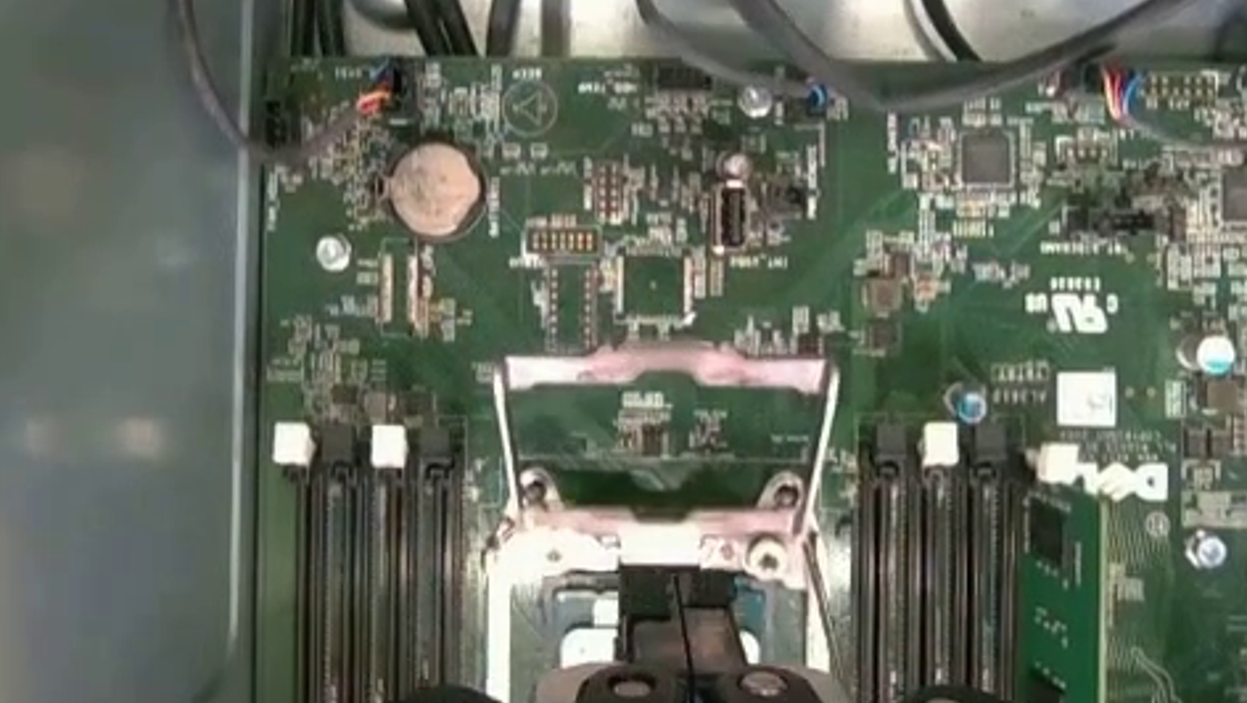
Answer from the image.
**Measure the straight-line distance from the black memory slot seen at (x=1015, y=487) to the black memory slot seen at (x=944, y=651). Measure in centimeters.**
~4.0 centimetres

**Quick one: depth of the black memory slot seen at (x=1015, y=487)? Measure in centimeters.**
The depth is 22.4 centimetres.

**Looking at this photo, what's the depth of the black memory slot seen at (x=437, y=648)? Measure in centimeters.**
The black memory slot seen at (x=437, y=648) sits about 23.1 centimetres away.

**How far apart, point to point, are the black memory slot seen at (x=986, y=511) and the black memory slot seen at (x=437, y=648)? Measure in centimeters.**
Just about 12.4 centimetres.

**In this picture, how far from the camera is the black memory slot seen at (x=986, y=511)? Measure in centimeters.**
About 22.8 centimetres.

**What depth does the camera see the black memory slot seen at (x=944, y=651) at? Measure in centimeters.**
The camera is 22.7 centimetres from the black memory slot seen at (x=944, y=651).

